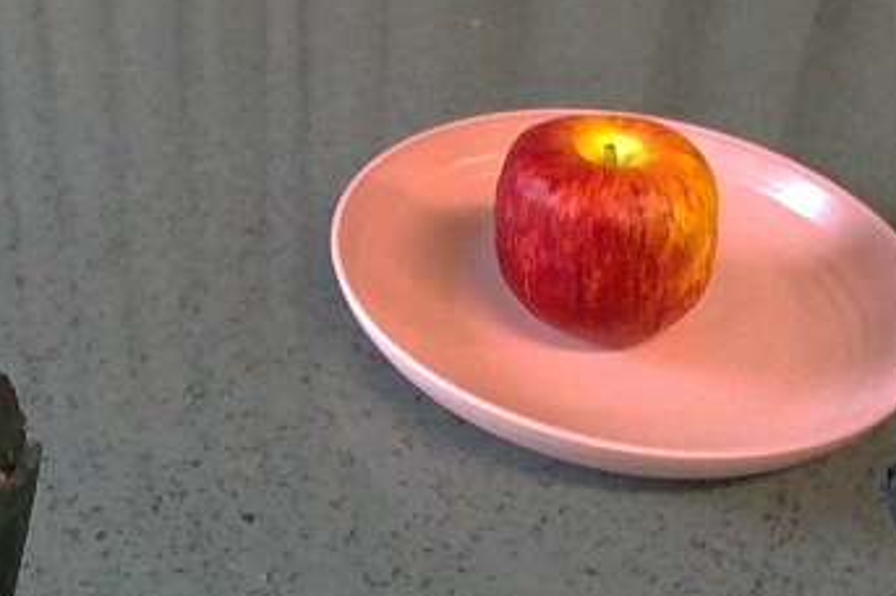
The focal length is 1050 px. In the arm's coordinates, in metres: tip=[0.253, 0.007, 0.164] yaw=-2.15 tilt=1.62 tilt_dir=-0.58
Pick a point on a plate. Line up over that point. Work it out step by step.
Plate: pixel (795, 356)
Going straight down, the gripper lands: below the picture
Error right in the picture ≈ 0.140 m
Error up in the picture ≈ 0.188 m
Picture right, in the arm's axes = (cos(yaw), sin(yaw)) = (cos(-2.15), sin(-2.15)) = (-0.547, -0.837)
Picture up, in the arm's axes = (-sin(yaw), cos(yaw)) = (0.837, -0.547)
Move = error right × picture right + error up × picture up = 0.140 × (-0.547, -0.837) + 0.188 × (0.837, -0.547) = (0.081, -0.220) m
New position = tip + move = (0.253, 0.007) + (0.081, -0.220) = (0.334, -0.213) m
Distance to move = √(0.081² + (-0.220)²) = 0.234 m
Lined up already (within 0.02 m)? 0.234 ≥ 0.02, so no
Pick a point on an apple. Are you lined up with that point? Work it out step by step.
Apple: pixel (607, 205)
Going straight down, the gripper lands: below the picture
Error right in the picture ≈ 0.069 m
Error up in the picture ≈ 0.183 m
Picture right, in the arm's axes = (cos(yaw), sin(yaw)) = (cos(-2.15), sin(-2.15)) = (-0.547, -0.837)
Picture up, in the arm's axes = (-sin(yaw), cos(yaw)) = (0.837, -0.547)
Move = error right × picture right + error up × picture up = 0.069 × (-0.547, -0.837) + 0.183 × (0.837, -0.547) = (0.115, -0.158) m
New position = tip + move = (0.253, 0.007) + (0.115, -0.158) = (0.368, -0.151) m
Distance to move = √(0.115² + (-0.158)²) = 0.195 m
Lined up (within 0.02 m)? 0.195 ≥ 0.02, so no
